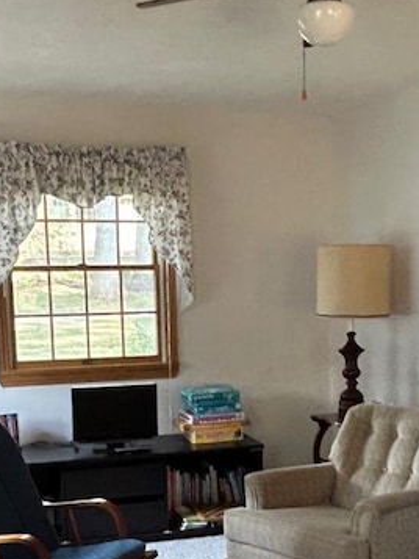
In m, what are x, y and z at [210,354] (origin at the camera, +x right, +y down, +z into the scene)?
(0.01, 0.50, 5.68)

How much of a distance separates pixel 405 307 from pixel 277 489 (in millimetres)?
1537

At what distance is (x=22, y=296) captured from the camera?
5.41 m

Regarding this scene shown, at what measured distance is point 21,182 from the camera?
5.27 meters

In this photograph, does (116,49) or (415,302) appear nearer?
(116,49)

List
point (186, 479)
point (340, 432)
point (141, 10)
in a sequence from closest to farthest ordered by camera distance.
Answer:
point (141, 10), point (340, 432), point (186, 479)

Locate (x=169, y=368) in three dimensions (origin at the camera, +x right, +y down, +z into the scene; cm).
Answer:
(-26, 58, 558)

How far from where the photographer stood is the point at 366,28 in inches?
152

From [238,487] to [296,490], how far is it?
45.9 inches

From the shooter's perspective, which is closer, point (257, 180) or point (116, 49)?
point (116, 49)

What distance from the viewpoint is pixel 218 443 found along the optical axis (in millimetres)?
5226

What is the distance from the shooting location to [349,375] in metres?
5.11

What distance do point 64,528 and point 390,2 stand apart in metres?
3.18

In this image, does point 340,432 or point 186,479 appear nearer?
point 340,432

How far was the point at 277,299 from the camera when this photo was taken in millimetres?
5825

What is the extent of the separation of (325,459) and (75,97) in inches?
105

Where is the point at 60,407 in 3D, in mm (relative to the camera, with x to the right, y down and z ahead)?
(-925, 802, 5385)

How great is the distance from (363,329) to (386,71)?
1.67 m

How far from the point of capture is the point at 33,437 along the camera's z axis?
5324mm

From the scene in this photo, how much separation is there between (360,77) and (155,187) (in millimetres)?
1431

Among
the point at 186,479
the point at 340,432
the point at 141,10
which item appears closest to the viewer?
the point at 141,10

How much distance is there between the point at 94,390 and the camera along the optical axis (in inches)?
209

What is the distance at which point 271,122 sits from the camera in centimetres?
583
